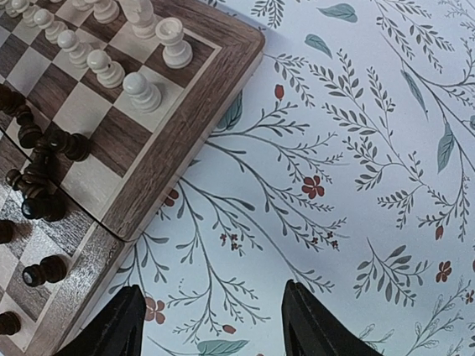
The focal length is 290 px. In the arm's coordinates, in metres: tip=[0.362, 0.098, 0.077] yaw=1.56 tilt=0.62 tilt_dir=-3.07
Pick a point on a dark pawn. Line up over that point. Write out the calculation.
Dark pawn: pixel (50, 271)
Where the gripper would land: (218, 260)
Gap right in the image ~ -0.091 m
Gap up in the image ~ -0.004 m
Image right, in the arm's axes = (cos(yaw), sin(yaw)) = (cos(1.56), sin(1.56)) = (0.011, 1.000)
Image up, in the arm's axes = (-sin(yaw), cos(yaw)) = (-1.000, 0.011)
Move = gap right * image right + gap up * image up = -0.091 * (0.011, 1.000) + (-0.004) * (-1.000, 0.011) = (0.003, -0.091) m
Target = tip + move = (0.362, 0.098) + (0.003, -0.091) = (0.365, 0.007) m
Length of the move = sqrt(0.003**2 + (-0.091)**2) = 0.091 m
Lined up before the move (within 0.02 m)? 0.091 >= 0.02, so no
